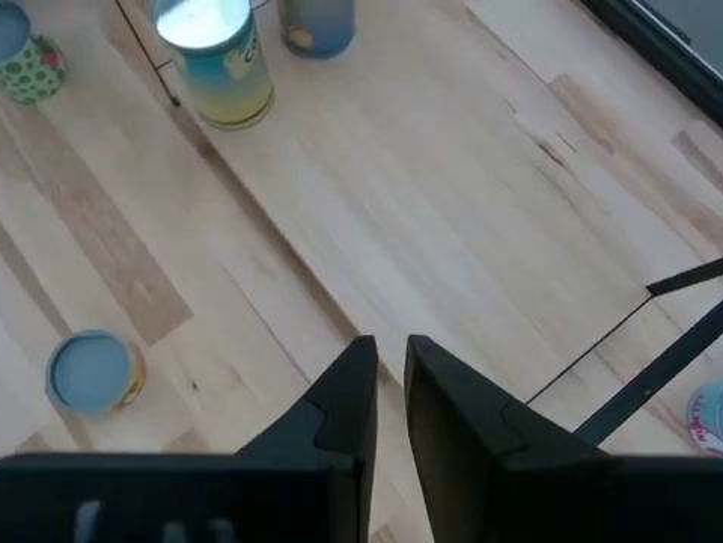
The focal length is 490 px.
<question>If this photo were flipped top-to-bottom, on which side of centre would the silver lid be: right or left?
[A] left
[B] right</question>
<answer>A</answer>
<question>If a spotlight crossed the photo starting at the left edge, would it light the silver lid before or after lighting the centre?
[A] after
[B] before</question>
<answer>B</answer>
